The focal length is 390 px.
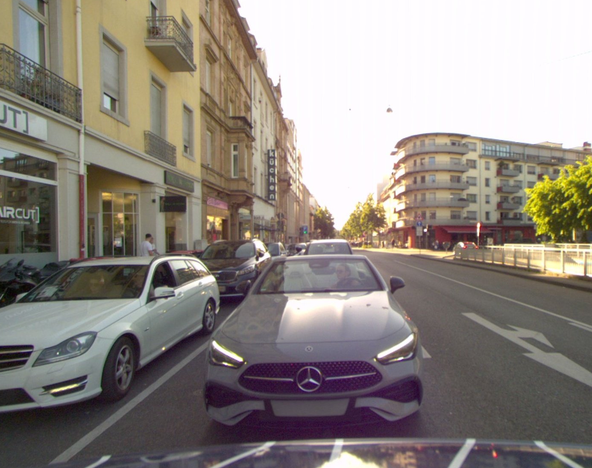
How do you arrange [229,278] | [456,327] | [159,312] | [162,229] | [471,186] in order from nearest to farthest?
[159,312] → [456,327] → [229,278] → [162,229] → [471,186]

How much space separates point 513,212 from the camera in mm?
63338

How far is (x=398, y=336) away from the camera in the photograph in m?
3.32

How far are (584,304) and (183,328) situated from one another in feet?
31.6

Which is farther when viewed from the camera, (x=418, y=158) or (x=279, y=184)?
(x=418, y=158)

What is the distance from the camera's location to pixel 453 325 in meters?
7.13

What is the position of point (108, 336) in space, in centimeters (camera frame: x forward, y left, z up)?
(415, 186, -104)

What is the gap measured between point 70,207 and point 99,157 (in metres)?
1.93

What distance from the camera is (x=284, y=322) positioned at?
3533 mm

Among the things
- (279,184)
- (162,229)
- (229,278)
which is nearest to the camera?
(229,278)

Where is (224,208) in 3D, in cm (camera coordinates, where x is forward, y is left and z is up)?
(2354, 400, 148)

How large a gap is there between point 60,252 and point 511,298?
11.9m

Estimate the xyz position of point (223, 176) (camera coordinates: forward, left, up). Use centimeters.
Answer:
(2300, 399, 323)

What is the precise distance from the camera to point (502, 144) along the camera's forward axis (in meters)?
62.8

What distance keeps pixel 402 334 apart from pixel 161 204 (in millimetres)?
13527

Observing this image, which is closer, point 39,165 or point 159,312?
point 159,312

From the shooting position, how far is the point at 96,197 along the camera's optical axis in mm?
14291

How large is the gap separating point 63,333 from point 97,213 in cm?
1128

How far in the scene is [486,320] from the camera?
24.3 ft

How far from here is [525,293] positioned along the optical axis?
11241 millimetres

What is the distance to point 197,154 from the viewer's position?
1938 cm

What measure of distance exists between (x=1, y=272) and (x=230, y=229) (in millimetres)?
16594

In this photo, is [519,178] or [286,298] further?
[519,178]
